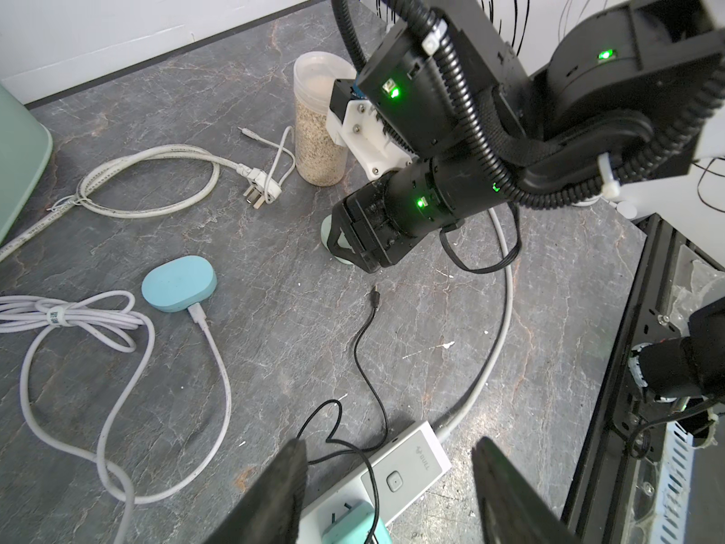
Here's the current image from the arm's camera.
Input: What is the depth value of the blue case at pixel (179, 282)? Use mm.
Output: 301 mm from the camera.
Input: Pixel (419, 343) and the white power strip at pixel (407, 466): which of them is farther from the lens?
Output: It's pixel (419, 343).
Input: At what distance from the camera does the teal adapter at pixel (357, 522) appear? Use mm.
Output: Maybe 233 mm.
